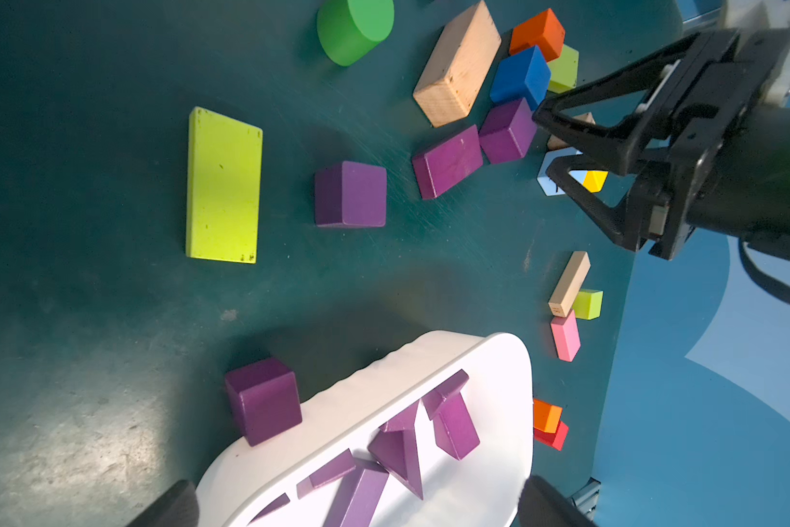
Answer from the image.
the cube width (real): 1.3 inches.
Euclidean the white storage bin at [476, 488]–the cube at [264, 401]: 8.6 inches.
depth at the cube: 6.2 inches.
